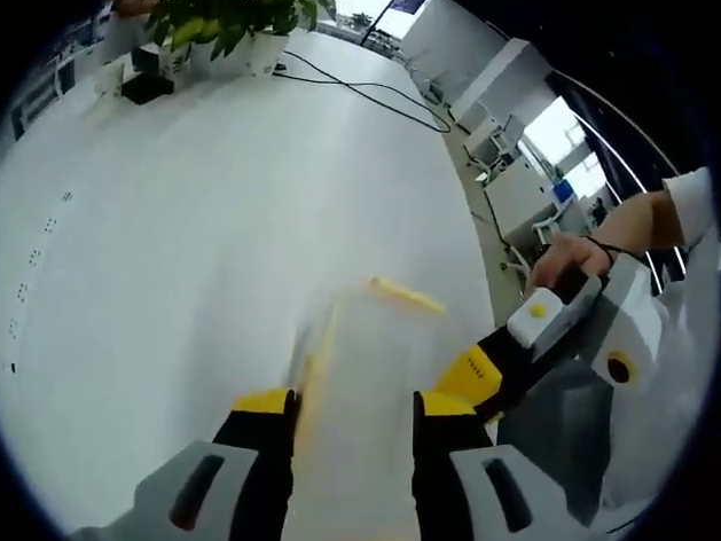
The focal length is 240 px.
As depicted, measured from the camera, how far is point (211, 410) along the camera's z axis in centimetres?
12.7

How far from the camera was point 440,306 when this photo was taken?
27.4cm

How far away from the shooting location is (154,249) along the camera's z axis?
15.4 centimetres

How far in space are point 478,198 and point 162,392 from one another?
2.952m

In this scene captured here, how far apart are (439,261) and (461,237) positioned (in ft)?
0.292

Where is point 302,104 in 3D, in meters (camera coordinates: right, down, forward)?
(-0.102, -0.298, 0.351)

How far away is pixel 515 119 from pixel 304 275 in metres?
3.472

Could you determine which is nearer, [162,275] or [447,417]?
[447,417]

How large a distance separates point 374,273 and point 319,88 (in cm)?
44.3

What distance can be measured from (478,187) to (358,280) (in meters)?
3.034

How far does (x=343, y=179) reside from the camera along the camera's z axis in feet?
0.969

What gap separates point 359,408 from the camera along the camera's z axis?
0.587 feet

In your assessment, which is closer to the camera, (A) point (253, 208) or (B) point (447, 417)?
(B) point (447, 417)

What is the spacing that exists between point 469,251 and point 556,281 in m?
0.259

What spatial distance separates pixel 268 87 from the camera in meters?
0.342

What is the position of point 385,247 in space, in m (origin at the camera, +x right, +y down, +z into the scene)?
(0.029, -0.027, 0.275)

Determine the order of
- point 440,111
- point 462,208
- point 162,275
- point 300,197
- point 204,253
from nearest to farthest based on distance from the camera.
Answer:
point 162,275
point 204,253
point 300,197
point 462,208
point 440,111

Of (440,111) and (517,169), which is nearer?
(517,169)

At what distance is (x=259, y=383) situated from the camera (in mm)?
155

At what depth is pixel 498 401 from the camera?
13.0cm

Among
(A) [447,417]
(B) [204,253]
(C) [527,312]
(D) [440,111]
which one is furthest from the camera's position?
(D) [440,111]

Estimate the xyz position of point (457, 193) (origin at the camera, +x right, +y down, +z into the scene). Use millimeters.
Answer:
(193, -154, 437)

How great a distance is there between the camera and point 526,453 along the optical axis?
207mm
